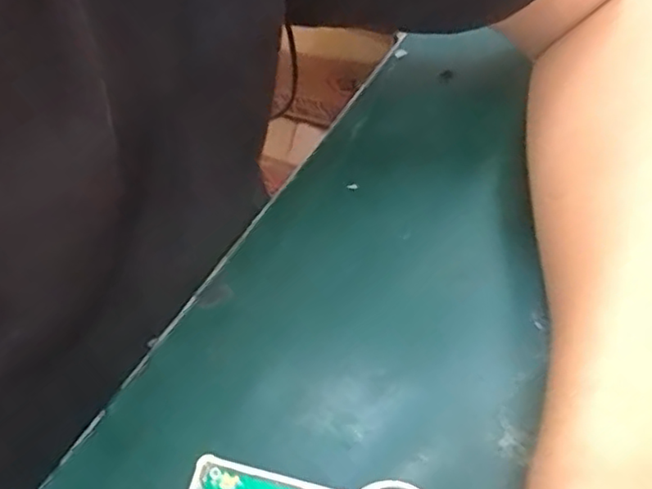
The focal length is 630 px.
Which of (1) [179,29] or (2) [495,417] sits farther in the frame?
(2) [495,417]

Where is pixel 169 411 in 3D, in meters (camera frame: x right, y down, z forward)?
(-0.063, 0.068, 0.260)

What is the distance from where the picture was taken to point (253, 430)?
256 millimetres

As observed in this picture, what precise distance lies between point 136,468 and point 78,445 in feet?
0.089

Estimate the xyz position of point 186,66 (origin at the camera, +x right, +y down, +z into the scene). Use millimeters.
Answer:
(-51, -66, 231)

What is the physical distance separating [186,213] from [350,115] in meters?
0.111

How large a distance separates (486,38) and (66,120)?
0.223m

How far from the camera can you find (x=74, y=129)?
0.225 metres

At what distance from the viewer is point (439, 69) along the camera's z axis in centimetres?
34.3

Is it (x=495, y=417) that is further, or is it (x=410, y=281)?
(x=410, y=281)

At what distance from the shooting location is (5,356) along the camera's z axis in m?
0.290

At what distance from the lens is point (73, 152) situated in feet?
0.768

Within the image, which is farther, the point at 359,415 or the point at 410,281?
the point at 410,281

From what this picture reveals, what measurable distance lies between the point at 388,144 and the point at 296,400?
139 mm

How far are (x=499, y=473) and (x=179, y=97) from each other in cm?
18.8

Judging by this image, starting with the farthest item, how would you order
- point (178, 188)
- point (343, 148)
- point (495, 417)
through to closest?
point (343, 148) > point (178, 188) > point (495, 417)

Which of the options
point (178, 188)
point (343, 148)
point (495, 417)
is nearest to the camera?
point (495, 417)

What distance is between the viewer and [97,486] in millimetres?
249

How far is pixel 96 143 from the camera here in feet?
0.774

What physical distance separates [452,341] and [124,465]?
14.1cm

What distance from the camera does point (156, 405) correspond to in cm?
26.2

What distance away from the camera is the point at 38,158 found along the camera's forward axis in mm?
227

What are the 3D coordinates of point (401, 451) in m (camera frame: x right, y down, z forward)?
(0.030, 0.081, 0.247)
